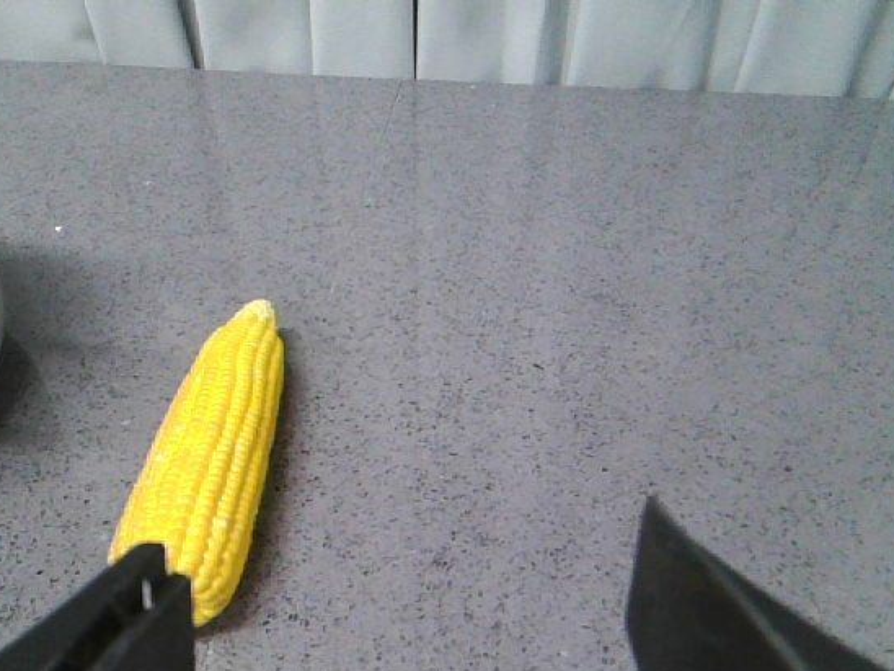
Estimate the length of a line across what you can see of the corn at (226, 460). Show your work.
Real span ~ 4.8 cm
Edges: (158, 433), (265, 476)
Span in the image = sqrt((265 - 158)**2 + (476 - 433)**2) = 115 px
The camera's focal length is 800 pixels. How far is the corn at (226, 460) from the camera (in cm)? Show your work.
Depth = focal length * real span / span in the image = 800 * 4.8 / 115 = 33.4 cm
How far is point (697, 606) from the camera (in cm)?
9.2
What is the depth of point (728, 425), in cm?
39.3
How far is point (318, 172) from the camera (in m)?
0.583
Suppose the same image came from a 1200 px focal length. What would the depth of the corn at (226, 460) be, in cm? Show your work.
Depth = focal length * real span / span in the image = 1200 * 4.8 / 115 = 50.1 cm
